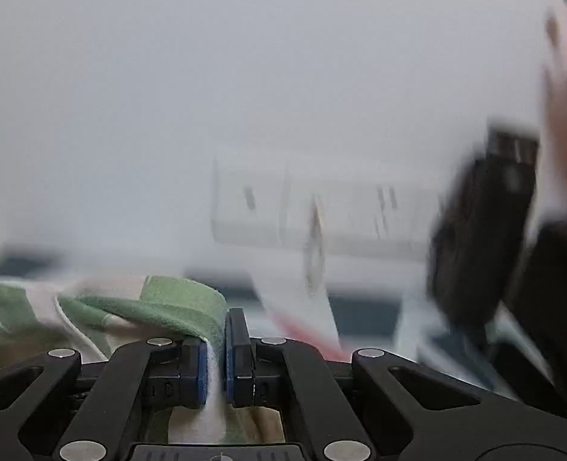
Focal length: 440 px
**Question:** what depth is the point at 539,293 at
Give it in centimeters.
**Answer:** 52.9 cm

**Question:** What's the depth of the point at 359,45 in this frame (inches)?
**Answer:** 19.5 in

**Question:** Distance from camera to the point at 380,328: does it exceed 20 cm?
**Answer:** Yes

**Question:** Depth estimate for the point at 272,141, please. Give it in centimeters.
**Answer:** 53.5 cm

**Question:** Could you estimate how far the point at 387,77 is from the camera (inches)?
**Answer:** 20.1 in

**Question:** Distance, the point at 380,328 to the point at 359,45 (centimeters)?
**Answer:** 33.2 cm

